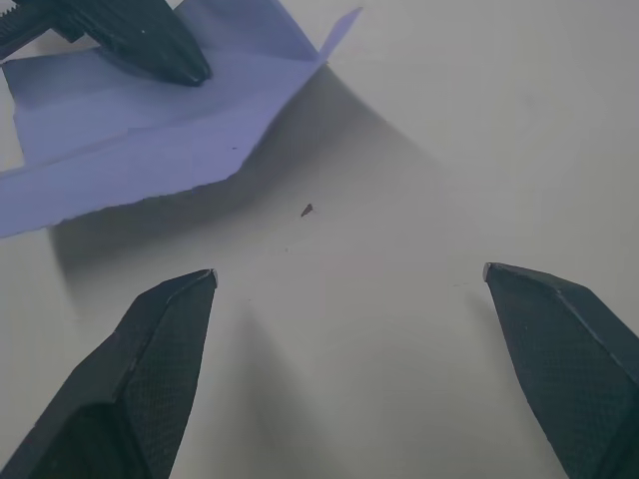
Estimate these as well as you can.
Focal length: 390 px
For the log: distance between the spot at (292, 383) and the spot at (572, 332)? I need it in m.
Estimated: 0.075 meters.
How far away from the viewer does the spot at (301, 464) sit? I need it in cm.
The depth is 10.2 centimeters.
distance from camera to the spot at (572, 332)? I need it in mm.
Approximately 68 millimeters.
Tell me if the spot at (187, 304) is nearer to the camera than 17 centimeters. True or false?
true
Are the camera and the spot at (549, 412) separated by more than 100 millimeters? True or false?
false
